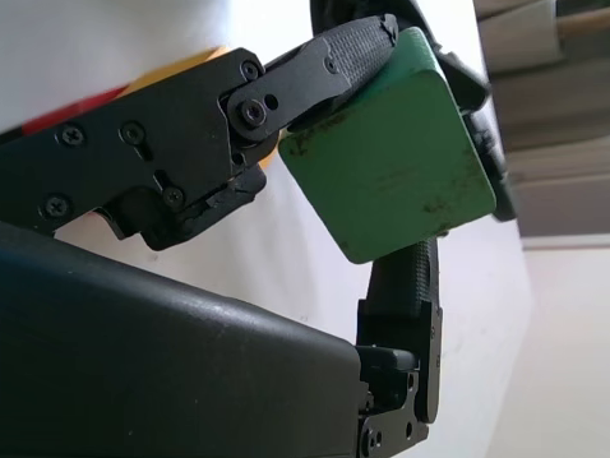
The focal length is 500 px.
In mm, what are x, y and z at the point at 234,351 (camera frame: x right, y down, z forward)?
(-10, 17, 71)

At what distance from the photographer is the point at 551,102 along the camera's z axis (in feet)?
3.505

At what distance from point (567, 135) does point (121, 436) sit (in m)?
1.190

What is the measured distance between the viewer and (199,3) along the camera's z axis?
11.67 inches

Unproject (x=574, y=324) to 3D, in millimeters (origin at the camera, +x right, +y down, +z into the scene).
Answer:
(410, 145, 749)

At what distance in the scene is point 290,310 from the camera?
0.367 meters

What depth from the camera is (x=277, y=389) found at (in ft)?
0.253

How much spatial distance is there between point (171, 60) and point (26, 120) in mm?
90

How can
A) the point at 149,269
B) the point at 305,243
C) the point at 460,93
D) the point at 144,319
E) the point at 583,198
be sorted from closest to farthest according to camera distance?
the point at 144,319, the point at 460,93, the point at 149,269, the point at 305,243, the point at 583,198

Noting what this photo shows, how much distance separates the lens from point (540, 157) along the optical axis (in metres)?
1.114

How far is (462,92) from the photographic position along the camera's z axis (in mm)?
223

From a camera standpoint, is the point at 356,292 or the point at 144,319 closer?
the point at 144,319

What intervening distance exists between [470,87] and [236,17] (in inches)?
6.63

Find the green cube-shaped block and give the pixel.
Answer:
(391,162)

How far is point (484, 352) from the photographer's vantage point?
0.643 metres

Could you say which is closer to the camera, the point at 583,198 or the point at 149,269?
the point at 149,269

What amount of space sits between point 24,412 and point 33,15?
227 millimetres

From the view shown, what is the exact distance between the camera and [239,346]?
0.236 ft
